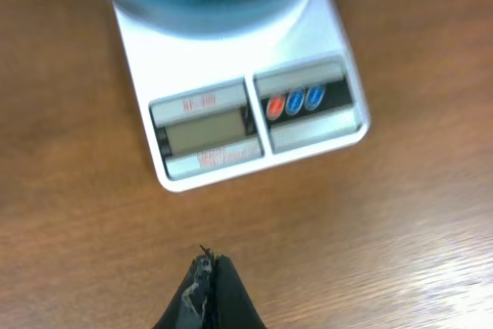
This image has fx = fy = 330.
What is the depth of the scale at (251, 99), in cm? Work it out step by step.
Physical size: about 15.5 cm
Edge pixels: (138, 101), (349, 49)
Apparent size = sqrt((349 - 138)^2 + (101 - 49)^2) = 217 px
Distance from the camera = focal length * physical size / apparent size = 330 * 15.5 / 217 = 23.6 cm
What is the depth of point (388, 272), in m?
0.235
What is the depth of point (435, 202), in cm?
24.6
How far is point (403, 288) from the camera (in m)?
0.234
